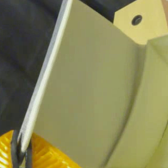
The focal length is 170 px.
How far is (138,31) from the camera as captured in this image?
633 millimetres

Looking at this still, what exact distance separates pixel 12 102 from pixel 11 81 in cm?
9.7

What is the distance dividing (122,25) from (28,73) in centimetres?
49.6

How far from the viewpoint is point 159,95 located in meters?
0.307

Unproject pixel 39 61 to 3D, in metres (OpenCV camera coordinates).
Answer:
(-0.194, -0.111, 0.727)

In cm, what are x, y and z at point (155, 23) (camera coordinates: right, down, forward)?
(28.2, -23.2, 56.1)

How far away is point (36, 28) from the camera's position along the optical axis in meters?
0.727

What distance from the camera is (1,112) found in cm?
61.5

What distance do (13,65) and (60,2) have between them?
0.469 m

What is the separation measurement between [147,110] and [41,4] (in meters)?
0.755

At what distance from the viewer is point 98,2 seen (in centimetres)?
93.6

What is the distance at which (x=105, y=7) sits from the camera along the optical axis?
37.57 inches

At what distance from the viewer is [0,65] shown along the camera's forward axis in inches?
24.51

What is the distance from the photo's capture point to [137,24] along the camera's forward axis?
0.656 m

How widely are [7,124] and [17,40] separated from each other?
41.1 cm

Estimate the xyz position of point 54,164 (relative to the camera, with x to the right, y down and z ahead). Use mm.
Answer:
(-14, 58, 96)

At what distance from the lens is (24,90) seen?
0.679m
